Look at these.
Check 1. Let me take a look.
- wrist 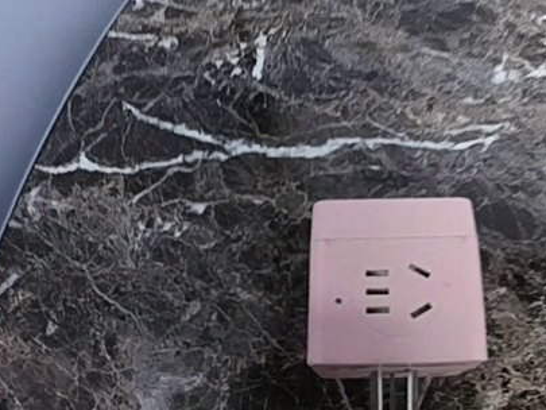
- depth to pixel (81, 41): 36.7cm
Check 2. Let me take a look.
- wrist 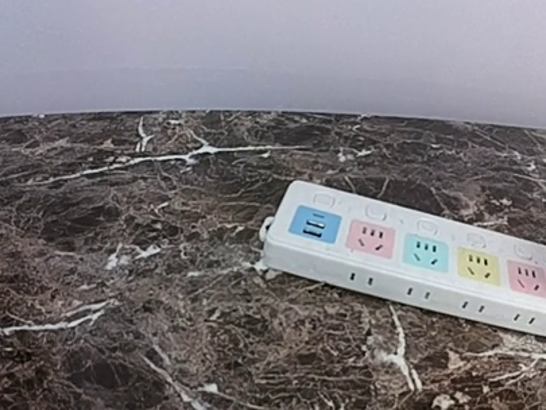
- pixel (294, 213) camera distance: 34.4cm
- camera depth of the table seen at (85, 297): 30.2cm
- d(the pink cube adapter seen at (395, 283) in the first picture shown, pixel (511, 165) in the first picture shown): 12.2cm
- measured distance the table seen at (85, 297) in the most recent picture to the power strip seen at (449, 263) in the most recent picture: 26.0cm
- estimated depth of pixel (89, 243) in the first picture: 24.6cm
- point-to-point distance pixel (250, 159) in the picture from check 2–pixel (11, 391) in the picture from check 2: 29.8cm
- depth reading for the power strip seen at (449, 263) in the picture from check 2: 31.5cm
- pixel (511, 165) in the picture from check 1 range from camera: 22.0cm
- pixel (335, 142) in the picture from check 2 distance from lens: 49.1cm
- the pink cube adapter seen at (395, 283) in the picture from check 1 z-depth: 14.7cm
